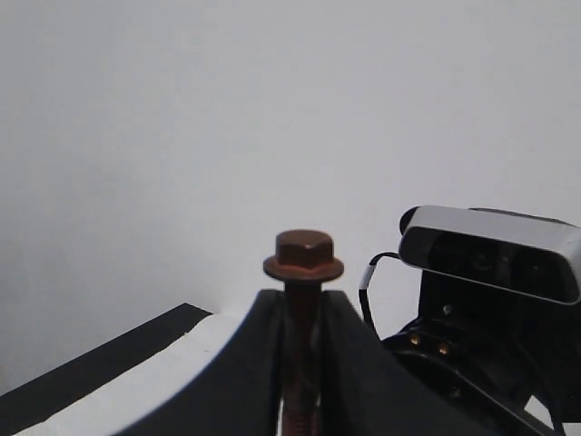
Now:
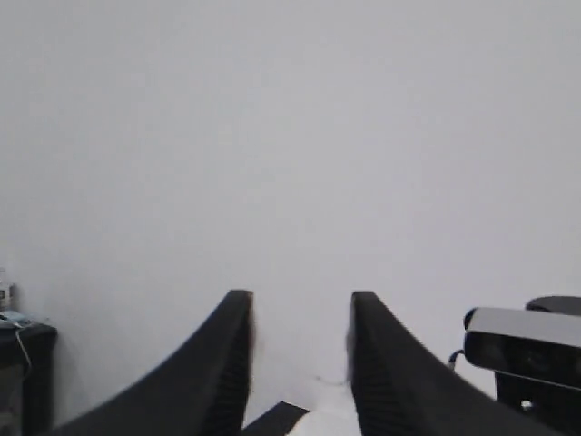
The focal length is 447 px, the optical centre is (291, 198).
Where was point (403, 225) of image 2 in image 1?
[339, 144]
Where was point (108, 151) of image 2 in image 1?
[14, 13]
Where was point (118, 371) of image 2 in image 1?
[12, 264]
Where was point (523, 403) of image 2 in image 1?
[445, 309]
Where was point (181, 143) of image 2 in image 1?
[104, 16]
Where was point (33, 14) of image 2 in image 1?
out of view
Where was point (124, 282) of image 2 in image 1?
[25, 168]
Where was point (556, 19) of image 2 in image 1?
out of view
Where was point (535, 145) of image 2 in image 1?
[483, 78]
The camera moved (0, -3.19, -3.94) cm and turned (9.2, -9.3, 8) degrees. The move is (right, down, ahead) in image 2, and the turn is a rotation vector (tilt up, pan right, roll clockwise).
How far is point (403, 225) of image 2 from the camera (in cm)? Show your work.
In image 1: (339, 144)
Lens distortion: small
Without the rotation = (339, 144) rotated by (-9.2, 9.3, -8) degrees = (410, 204)
Parallax in y = 204 − 225 = -21 px
Pixels from centre = 204 − 198 = 6 px
Depth = (focal length × move down − pixels from centre × move ahead) / parallax = (447 × (-3.19) − 6 × (-3.94)) / (-21) = (-1425.93 − (-23.64)) / (-21) = -1402.29 / (-21) = 66.8 cm
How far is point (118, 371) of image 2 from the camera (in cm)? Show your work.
In image 1: (12, 264)
Lens distortion: small
Without the rotation = (12, 264) rotated by (-9.2, 9.3, -8) degrees = (111, 364)
Parallax in x = 111 − 118 = -7 px, too small to triangulate
Depth ≈ 107.2 cm
